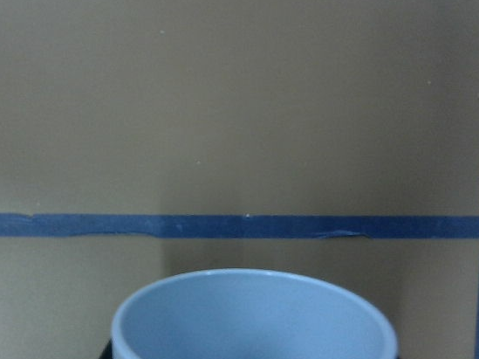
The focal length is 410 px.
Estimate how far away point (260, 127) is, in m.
0.17
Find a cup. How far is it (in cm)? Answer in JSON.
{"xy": [220, 334], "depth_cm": 14.2}
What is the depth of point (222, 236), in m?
0.17
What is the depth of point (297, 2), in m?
0.16
